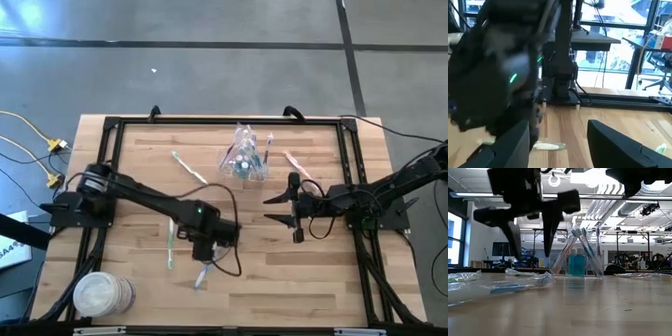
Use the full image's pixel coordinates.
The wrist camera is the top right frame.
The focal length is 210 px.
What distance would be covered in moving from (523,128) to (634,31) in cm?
365.5

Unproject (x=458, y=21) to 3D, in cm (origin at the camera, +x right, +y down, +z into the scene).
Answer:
(-29.5, -18.2, 58.0)

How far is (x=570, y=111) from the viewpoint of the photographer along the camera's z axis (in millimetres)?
639

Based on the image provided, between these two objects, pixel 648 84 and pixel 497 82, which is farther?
pixel 648 84

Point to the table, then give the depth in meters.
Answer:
(461, 145), 0.431 meters

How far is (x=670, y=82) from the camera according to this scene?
2.887 metres

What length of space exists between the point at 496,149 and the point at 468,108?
0.451 feet

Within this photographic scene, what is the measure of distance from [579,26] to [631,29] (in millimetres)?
2294

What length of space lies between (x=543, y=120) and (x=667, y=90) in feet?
9.687

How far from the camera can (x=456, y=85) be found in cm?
18.5

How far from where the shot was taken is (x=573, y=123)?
575mm

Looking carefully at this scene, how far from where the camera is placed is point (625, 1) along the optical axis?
11.046 feet

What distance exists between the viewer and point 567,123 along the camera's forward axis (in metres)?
0.575

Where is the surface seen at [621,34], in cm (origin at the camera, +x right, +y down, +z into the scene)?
(98.1, -79.4, 347.5)

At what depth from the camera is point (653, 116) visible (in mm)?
665

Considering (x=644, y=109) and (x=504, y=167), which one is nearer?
(x=504, y=167)

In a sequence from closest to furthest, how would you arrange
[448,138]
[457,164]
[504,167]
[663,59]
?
[504,167]
[457,164]
[448,138]
[663,59]

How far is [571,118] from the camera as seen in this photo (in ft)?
1.967
